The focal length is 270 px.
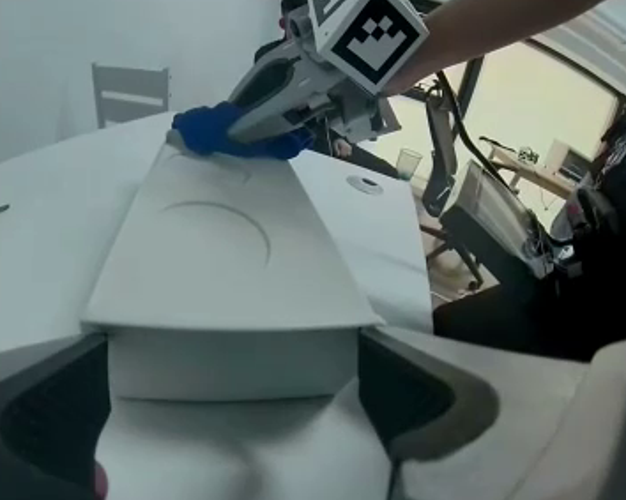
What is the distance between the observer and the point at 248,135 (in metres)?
0.23

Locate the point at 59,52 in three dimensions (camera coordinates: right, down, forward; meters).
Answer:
(-0.972, -0.785, 0.552)

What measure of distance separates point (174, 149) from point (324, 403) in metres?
0.26

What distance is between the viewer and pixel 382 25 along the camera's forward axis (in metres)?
0.15

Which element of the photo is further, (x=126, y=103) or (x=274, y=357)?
(x=126, y=103)

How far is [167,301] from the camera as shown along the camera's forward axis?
0.338 feet

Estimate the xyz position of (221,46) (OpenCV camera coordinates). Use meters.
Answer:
(-0.611, -1.552, 1.578)

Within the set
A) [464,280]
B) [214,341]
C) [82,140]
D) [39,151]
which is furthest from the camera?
[464,280]

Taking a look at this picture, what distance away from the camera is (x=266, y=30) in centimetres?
207.6

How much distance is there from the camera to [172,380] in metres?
0.12

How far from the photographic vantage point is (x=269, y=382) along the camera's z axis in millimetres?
143

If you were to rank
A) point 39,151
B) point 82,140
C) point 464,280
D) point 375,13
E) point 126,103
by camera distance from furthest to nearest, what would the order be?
1. point 464,280
2. point 126,103
3. point 82,140
4. point 39,151
5. point 375,13

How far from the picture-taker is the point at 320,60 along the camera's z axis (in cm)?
18.4

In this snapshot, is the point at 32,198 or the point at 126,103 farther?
the point at 126,103

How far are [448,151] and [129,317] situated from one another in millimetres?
2004

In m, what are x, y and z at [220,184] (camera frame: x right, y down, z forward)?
(-0.072, -0.052, 0.198)

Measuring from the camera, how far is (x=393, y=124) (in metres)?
0.28

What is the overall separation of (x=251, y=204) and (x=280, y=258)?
0.06 meters

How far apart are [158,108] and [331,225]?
0.84 meters

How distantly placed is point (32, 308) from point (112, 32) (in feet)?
4.62

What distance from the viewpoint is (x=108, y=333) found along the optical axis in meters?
0.10

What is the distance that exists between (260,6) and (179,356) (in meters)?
2.84

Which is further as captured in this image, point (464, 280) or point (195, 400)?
point (464, 280)
